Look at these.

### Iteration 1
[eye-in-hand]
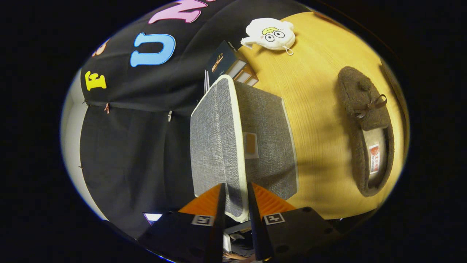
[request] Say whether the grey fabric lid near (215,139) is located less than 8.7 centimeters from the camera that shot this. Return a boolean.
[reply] false

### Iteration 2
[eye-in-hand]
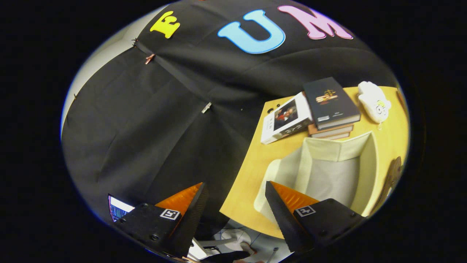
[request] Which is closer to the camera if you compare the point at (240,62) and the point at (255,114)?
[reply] The point at (240,62) is in front.
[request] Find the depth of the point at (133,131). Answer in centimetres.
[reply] The camera is 57.3 centimeters from the point at (133,131).
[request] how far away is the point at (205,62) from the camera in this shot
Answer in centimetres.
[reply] 64.6 centimeters.
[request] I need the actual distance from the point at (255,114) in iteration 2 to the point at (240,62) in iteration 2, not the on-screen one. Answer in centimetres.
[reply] Approximately 53.2 centimeters.
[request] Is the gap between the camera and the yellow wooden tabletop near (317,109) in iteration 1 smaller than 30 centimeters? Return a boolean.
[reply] true

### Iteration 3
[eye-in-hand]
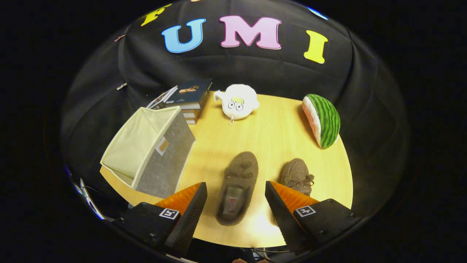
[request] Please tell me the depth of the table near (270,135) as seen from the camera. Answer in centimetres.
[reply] 45.3 centimeters from the camera.
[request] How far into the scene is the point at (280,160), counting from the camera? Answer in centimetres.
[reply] About 37.1 centimeters.
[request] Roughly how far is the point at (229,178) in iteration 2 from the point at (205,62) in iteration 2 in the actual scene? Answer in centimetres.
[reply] About 108.3 centimeters apart.
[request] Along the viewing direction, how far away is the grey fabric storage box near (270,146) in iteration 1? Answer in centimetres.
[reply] The depth is 20.7 centimeters.

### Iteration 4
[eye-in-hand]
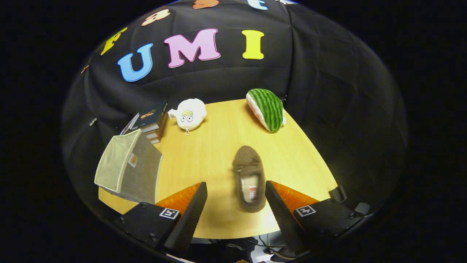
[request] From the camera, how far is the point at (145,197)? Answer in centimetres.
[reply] 24.5 centimeters from the camera.
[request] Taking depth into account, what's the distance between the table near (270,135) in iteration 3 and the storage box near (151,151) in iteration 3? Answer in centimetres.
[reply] Looks like 39.9 centimeters.
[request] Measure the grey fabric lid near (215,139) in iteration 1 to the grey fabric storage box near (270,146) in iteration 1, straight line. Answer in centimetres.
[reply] ~9.7 centimeters
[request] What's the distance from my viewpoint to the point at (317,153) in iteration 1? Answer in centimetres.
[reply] It's roughly 21.9 centimeters from the lens.
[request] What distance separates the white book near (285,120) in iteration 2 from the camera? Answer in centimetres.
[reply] Looks like 49.9 centimeters.
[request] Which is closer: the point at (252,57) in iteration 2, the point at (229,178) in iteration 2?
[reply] Should be the point at (252,57) in iteration 2.
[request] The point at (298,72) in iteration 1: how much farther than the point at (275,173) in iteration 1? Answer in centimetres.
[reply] Just about 4.8 centimeters.
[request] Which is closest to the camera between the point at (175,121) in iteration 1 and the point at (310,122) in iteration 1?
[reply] The point at (310,122) in iteration 1 sits closer.
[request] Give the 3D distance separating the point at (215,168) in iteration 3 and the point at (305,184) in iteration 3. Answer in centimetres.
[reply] The distance is about 26.8 centimeters.
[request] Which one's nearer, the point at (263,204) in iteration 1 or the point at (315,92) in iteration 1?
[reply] The point at (263,204) in iteration 1 is closest.
